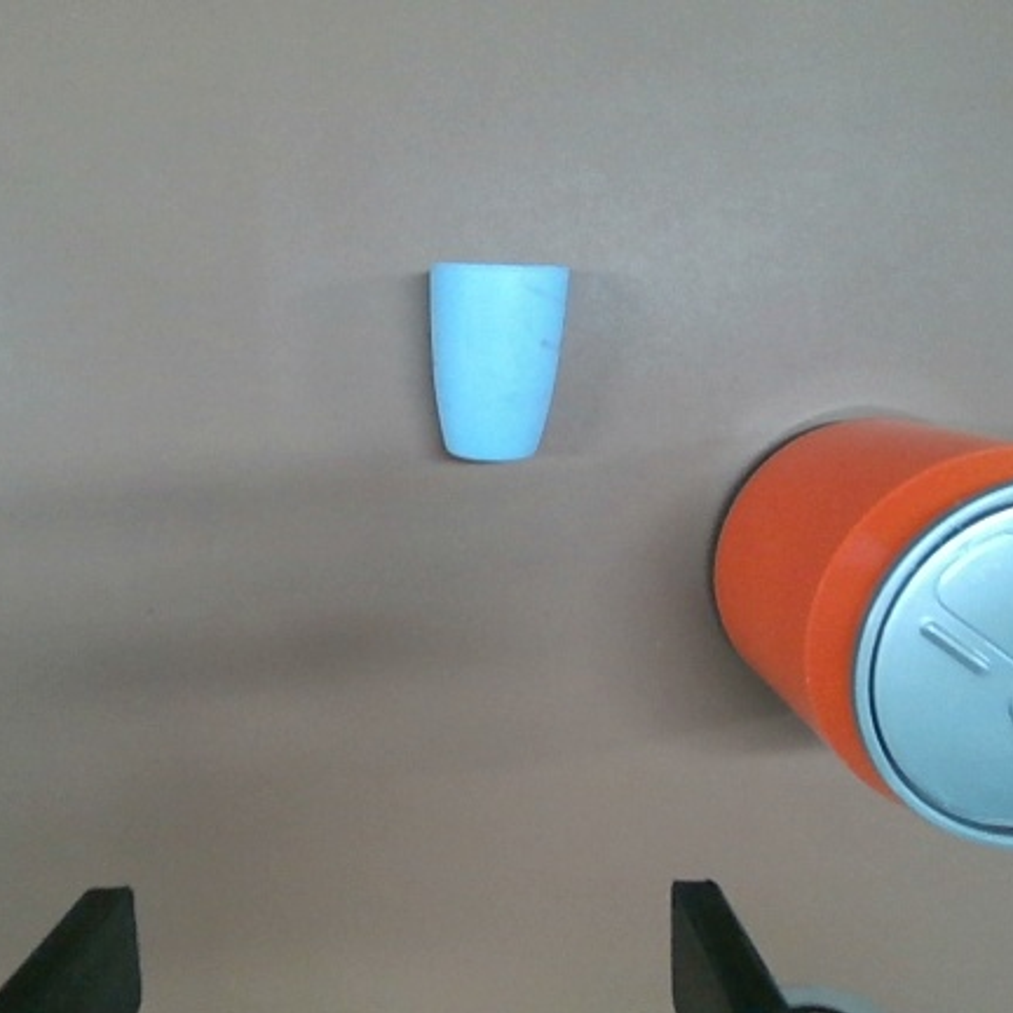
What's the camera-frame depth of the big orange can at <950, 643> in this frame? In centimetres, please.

37 cm.

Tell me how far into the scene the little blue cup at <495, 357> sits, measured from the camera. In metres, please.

0.48 m.

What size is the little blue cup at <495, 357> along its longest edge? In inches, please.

4 in.

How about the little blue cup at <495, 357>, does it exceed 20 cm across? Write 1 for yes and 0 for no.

0

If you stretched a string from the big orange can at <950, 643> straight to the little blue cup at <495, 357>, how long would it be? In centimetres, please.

26 cm.

